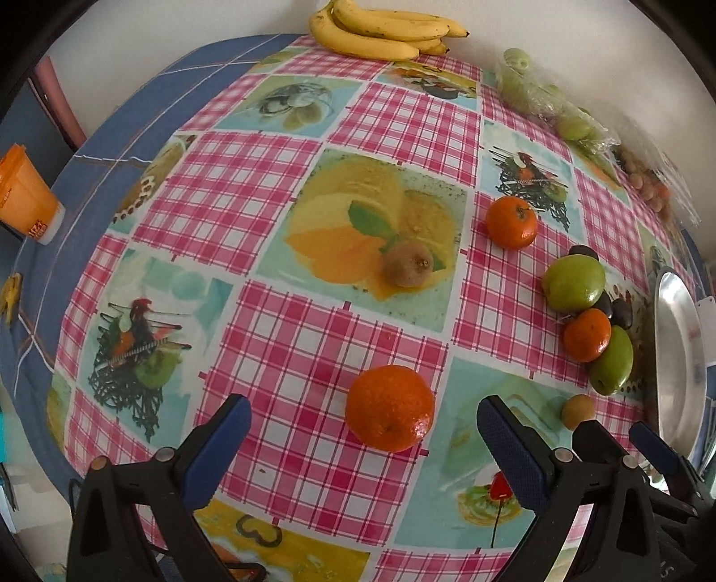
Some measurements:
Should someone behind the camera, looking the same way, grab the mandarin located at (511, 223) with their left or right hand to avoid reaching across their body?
right

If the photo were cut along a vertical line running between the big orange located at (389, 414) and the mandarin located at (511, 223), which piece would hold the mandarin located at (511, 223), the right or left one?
right

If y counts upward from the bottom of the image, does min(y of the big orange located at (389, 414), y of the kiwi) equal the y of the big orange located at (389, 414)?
yes

